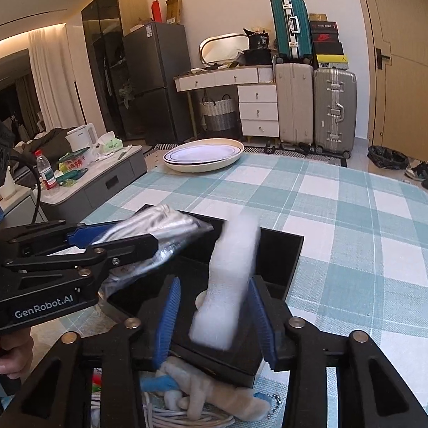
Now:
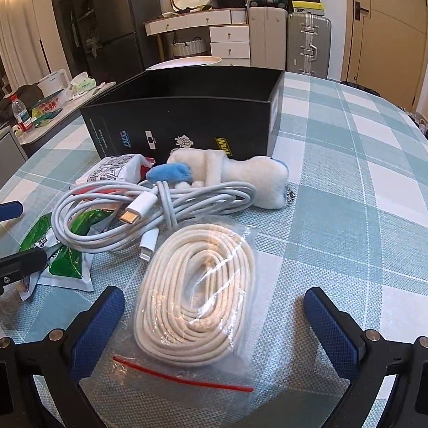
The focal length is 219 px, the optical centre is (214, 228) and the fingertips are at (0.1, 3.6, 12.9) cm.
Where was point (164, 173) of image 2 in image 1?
[154, 386]
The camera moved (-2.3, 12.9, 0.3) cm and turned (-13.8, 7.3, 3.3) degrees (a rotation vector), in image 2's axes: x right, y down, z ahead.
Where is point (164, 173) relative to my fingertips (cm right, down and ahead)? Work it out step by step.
Same point in image 1: (154, 386)
Lens distortion: too large to triangulate
Depth ≈ 14.8 cm
Right of the camera ≈ -3.5 cm
Down from the camera ≈ -3.9 cm
From the fingertips = (right, down, depth) - fingertips = (-3.5, -3.9, 14.8) - (0.1, 3.6, 12.9) = (-3.6, -7.5, 1.9) cm
Would the fingertips close on that exact spot? no
